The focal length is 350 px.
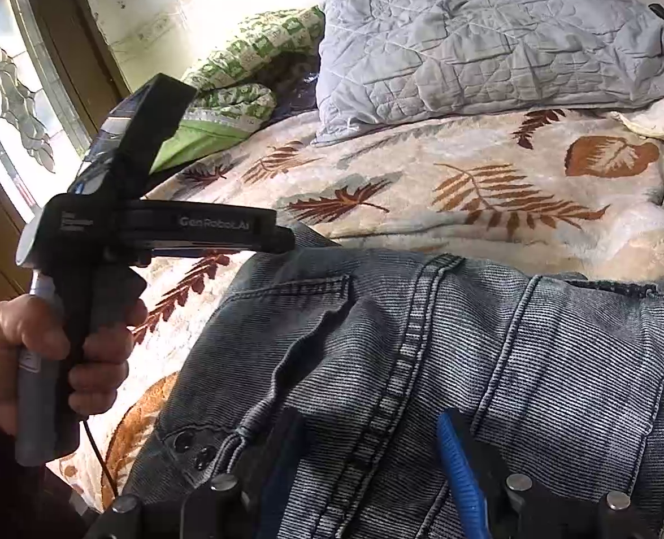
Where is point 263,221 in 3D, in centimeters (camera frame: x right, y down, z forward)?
(-3.5, -2.5, 17.5)

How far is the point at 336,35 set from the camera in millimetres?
537

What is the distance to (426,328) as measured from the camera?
0.416 feet

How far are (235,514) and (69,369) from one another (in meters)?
0.139

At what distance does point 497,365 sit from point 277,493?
3.29 inches

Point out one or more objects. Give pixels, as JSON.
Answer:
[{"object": "window", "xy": [15, 78]}]

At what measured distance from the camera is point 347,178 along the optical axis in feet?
1.337

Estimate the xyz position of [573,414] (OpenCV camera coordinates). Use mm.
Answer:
(82, 47, 90)

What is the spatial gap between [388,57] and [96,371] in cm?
52.1

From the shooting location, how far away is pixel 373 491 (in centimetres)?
9.5

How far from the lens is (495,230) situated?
24.1cm

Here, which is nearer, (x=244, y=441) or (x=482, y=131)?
(x=244, y=441)

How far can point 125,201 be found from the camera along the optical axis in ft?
0.458

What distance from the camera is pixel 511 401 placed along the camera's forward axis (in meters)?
0.099

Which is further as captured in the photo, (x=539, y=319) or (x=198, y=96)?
(x=198, y=96)

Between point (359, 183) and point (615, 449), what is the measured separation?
1.156 feet

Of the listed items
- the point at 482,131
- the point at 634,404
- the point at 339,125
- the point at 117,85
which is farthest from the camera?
the point at 117,85

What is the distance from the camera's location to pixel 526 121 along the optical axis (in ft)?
1.303
